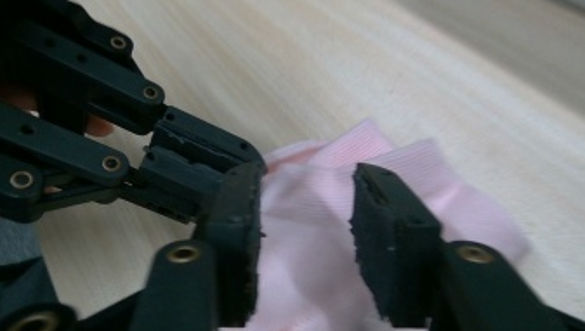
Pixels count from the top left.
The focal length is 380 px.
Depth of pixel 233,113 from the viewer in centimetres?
18.7cm, roughly.
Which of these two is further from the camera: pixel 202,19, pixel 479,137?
Pixel 202,19 lies farther out.
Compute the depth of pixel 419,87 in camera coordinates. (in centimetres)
Approximately 17.3cm.
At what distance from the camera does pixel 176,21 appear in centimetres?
22.6cm, roughly.
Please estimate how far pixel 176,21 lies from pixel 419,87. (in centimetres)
roughly 14.7cm
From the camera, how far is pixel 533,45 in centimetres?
It's about 16.9cm away.
